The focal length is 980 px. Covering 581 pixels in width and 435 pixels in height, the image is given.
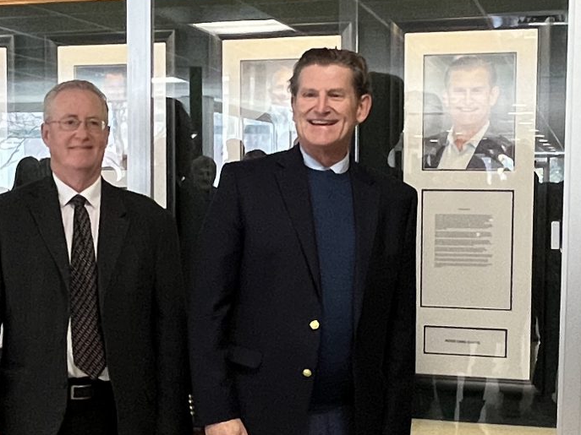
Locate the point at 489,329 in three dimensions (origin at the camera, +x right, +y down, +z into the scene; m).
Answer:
(0.62, 0.35, 3.06)

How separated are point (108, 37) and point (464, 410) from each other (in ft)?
5.57

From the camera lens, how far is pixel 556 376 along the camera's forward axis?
2965 millimetres

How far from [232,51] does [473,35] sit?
77 cm

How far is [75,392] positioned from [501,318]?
1.31 m

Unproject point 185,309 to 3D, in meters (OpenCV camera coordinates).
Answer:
(-0.30, 0.27, 2.83)

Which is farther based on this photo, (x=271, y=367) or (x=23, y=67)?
(x=23, y=67)

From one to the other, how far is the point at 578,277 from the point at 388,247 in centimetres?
64

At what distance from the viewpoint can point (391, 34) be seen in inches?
122

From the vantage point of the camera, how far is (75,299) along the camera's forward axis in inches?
106

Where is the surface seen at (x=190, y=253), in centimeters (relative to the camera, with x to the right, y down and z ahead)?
(-33, 12, 327)

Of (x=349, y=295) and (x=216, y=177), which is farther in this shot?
(x=216, y=177)

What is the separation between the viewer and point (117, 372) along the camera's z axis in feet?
8.82

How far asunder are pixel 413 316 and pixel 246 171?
0.61 meters

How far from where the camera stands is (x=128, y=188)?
128 inches

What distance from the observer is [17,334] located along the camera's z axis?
107 inches

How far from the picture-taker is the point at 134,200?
9.20 feet

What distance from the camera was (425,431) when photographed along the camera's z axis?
10.1 ft

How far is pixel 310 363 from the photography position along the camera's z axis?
255cm

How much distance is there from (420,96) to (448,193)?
12.2 inches

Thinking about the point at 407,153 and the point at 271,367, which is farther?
the point at 407,153
